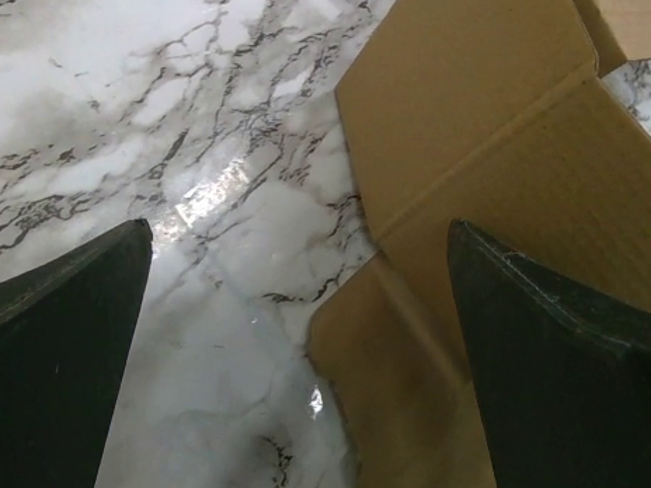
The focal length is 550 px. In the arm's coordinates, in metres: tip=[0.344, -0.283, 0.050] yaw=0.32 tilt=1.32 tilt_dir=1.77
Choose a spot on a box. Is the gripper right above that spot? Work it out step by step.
Box: at (480, 115)
Going straight down, the gripper lands at: (259, 261)
Offset right in the image ≈ 0.035 m
Offset up in the image ≈ 0.025 m
Image right, in the arm's axes = (cos(yaw), sin(yaw)) = (cos(0.32), sin(0.32)) = (0.949, 0.315)
Image up, in the arm's axes = (-sin(yaw), cos(yaw)) = (-0.315, 0.949)
Move = offset right * image right + offset up * image up = 0.035 * (0.949, 0.315) + 0.025 * (-0.315, 0.949) = (0.025, 0.035) m
Goal = tip + move = (0.344, -0.283) + (0.025, 0.035) = (0.369, -0.248) m
Length of the move = sqrt(0.025^2 + 0.035^2) = 0.043 m
Lined up (within 0.02 m)? 0.043 >= 0.02, so no
